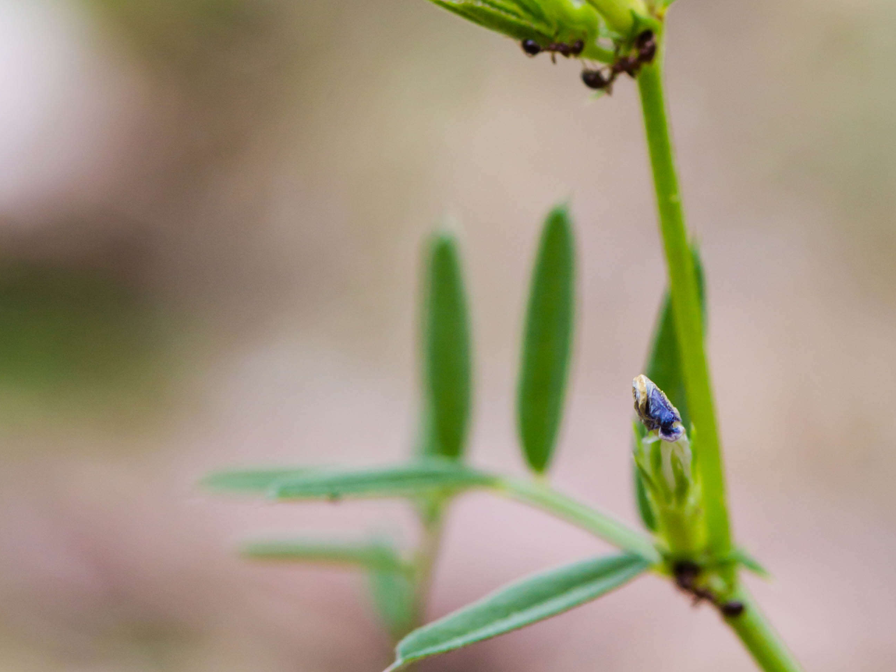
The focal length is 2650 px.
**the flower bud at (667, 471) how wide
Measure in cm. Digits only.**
0.4

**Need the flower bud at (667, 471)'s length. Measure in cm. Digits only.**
1.3

